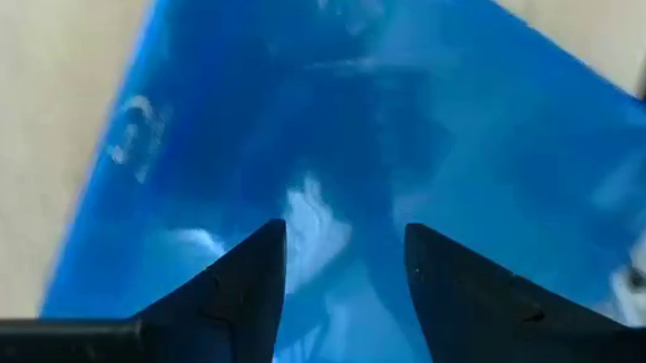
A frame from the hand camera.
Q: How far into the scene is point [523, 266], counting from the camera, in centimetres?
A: ~15.0 cm
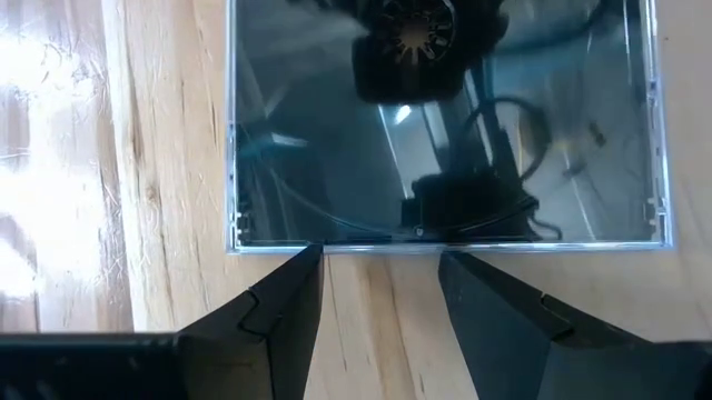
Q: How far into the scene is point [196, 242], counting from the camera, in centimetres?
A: ~11.3 cm
